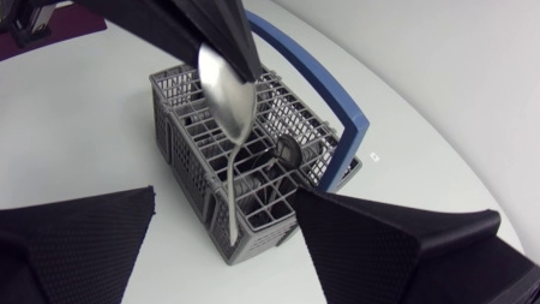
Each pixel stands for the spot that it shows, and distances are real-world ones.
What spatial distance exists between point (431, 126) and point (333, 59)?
1.021 feet

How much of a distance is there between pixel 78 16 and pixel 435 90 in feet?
3.160

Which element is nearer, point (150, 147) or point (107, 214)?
point (107, 214)

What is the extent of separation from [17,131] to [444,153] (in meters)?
0.858

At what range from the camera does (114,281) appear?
7.5 cm

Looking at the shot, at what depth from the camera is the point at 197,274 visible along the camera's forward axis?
0.917 feet

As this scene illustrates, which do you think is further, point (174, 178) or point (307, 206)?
point (174, 178)

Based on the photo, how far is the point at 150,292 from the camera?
0.819 feet

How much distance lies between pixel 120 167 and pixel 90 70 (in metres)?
0.248

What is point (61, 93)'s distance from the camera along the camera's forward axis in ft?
1.224

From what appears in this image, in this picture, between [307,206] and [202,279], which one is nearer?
[307,206]

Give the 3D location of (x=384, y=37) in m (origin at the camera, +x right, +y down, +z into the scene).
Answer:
(0.313, -0.287, 0.631)

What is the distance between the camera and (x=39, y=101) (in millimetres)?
347

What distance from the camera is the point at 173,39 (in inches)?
2.80

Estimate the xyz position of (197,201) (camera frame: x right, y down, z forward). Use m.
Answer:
(-0.081, 0.057, 0.299)

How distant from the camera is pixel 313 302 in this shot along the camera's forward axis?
292mm

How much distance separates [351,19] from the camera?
683 millimetres
